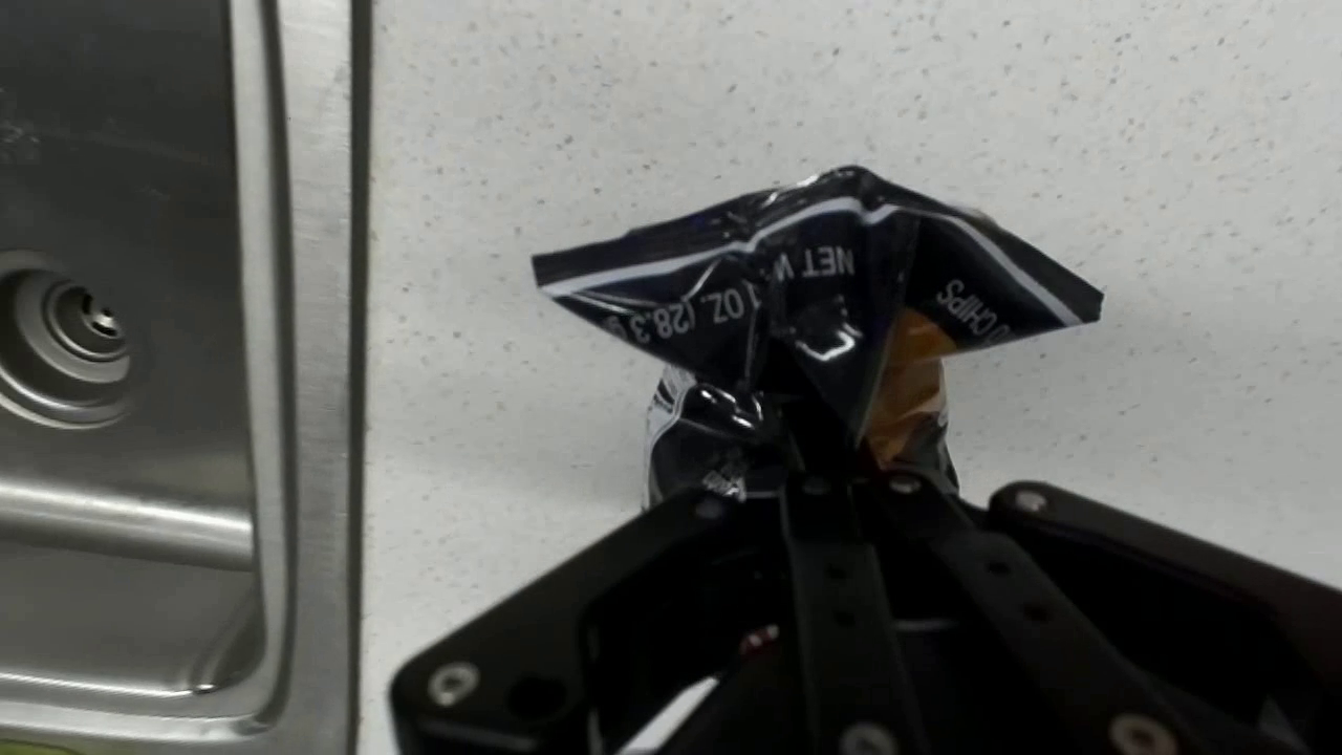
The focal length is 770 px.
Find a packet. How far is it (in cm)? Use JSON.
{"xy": [803, 292], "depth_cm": 13.6}
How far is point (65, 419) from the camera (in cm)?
49.0
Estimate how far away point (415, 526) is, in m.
0.366
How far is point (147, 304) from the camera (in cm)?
45.1
